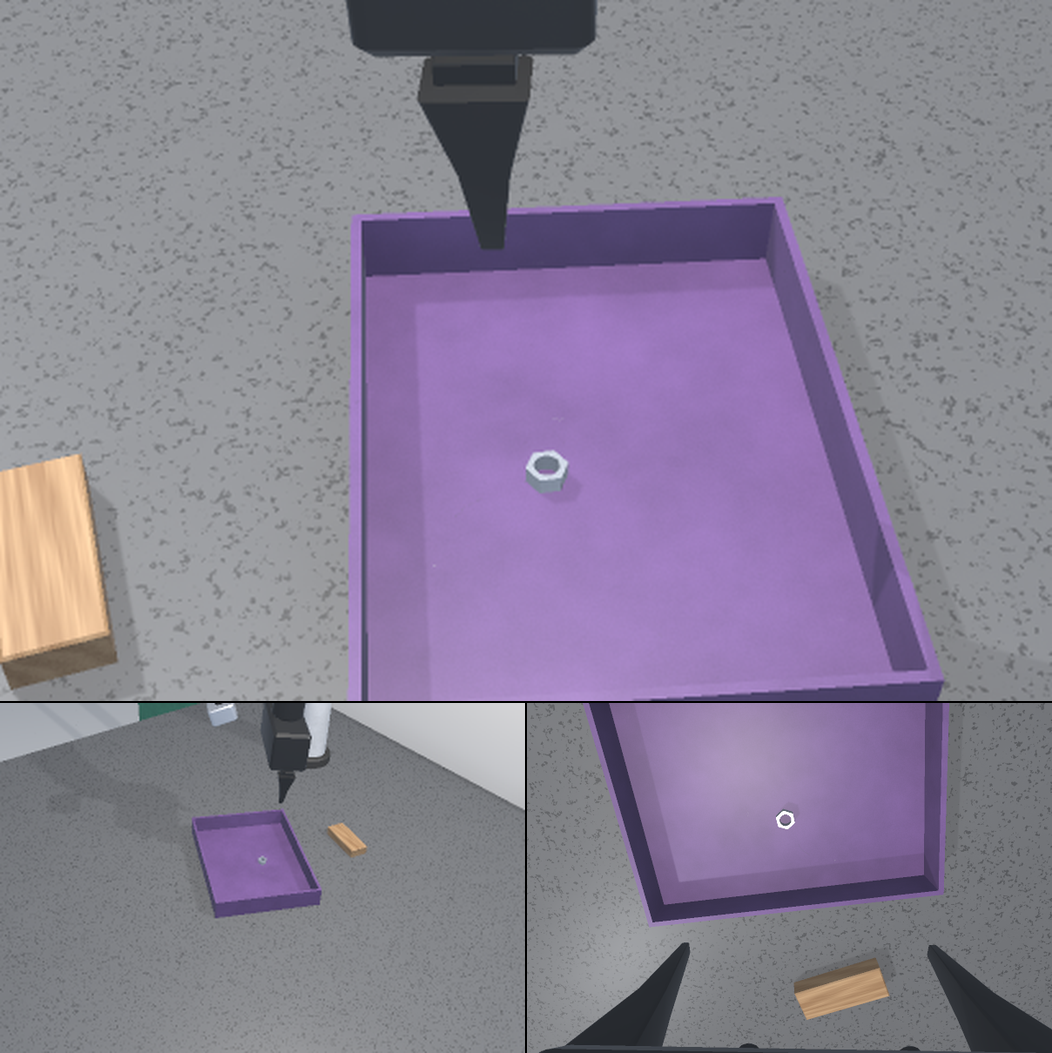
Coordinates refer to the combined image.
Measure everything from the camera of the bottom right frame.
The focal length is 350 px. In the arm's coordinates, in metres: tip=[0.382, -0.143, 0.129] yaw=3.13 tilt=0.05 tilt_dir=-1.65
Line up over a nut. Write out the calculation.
Nut: pixel (785, 825)
Spot straight below the gripper: (794, 835)
Error right in the picture ~ -0.007 m
Error up in the picture ~ 0.010 m
Picture right, in the arm's axes = (cos(yaw), sin(yaw)) = (cos(3.13), sin(3.13)) = (-1.000, 0.012)
Picture up, in the arm's axes = (-sin(yaw), cos(yaw)) = (-0.012, -1.000)
Move = error right * picture right + error up * picture up = -0.007 * (-1.000, 0.012) + 0.010 * (-0.012, -1.000) = (0.007, -0.010) m
New position = tip + move = (0.382, -0.143) + (0.007, -0.010) = (0.389, -0.153) m
Distance to move = sqrt(0.007**2 + (-0.010)**2) = 0.012 m
Lined up before moving (within 0.02 m)? 0.012 < 0.02, so yes
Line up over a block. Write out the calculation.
Block: pixel (840, 989)
Spot straight below the gripper: (794, 835)
Error right in the picture ~ 0.043 m
Error up in the picture ~ -0.137 m
Picture right, in the arm's axes = (cos(yaw), sin(yaw)) = (cos(3.13), sin(3.13)) = (-1.000, 0.012)
Picture up, in the arm's axes = (-sin(yaw), cos(yaw)) = (-0.012, -1.000)
Move = error right * picture right + error up * picture up = 0.043 * (-1.000, 0.012) + (-0.137) * (-0.012, -1.000) = (-0.041, 0.138) m
New position = tip + move = (0.382, -0.143) + (-0.041, 0.138) = (0.341, -0.005) m
Distance to move = sqrt((-0.041)**2 + 0.138**2) = 0.144 m
Lined up before moving (within 0.02 m)? 0.144 >= 0.02, so no
